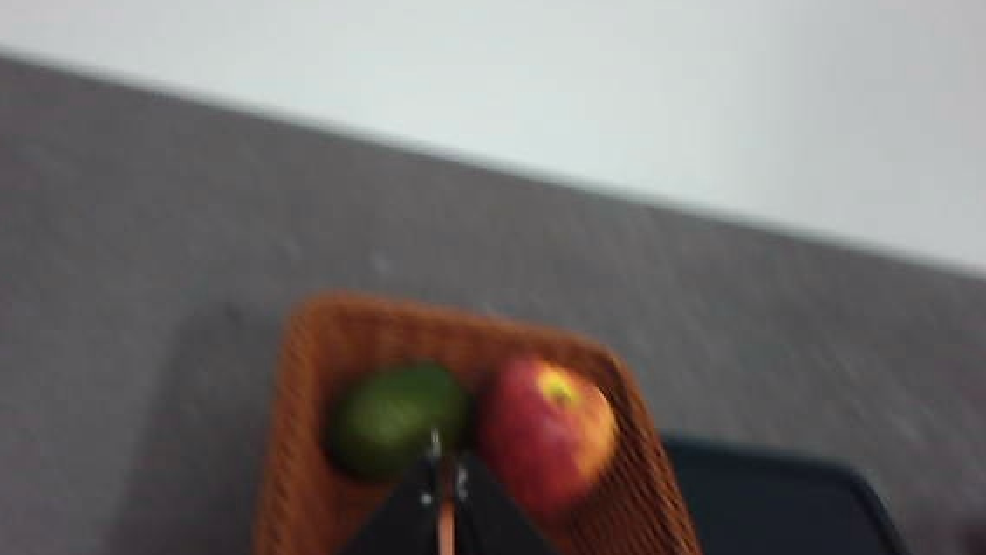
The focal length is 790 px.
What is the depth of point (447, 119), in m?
0.738
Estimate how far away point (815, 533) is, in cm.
48.6
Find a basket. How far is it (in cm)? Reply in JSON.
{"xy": [330, 367], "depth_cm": 42.3}
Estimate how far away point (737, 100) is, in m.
0.751
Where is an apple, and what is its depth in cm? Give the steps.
Location: (548, 431)
Edges: (498, 369), (594, 489)
Apparent size = sqrt((594 - 498)^2 + (489 - 369)^2) = 154 px
True size: about 7.6 cm
Depth = focal length * true size / apparent size = 790 * 7.6 / 154 = 39.0 cm
